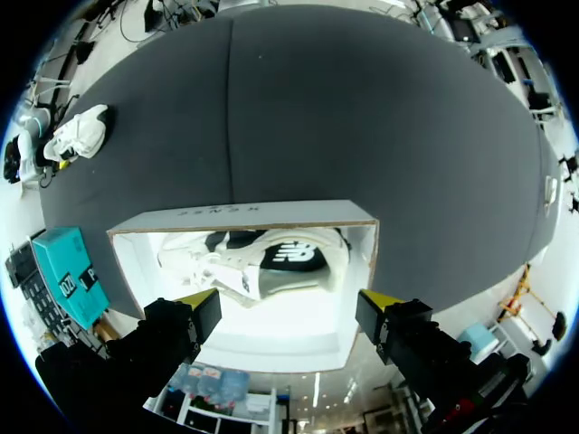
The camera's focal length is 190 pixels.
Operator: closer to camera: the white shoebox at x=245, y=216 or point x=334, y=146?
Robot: the white shoebox at x=245, y=216
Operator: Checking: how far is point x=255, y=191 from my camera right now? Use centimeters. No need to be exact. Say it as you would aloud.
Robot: twenty-seven centimetres
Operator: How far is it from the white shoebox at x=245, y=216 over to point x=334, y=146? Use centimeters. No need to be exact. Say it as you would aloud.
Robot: sixteen centimetres
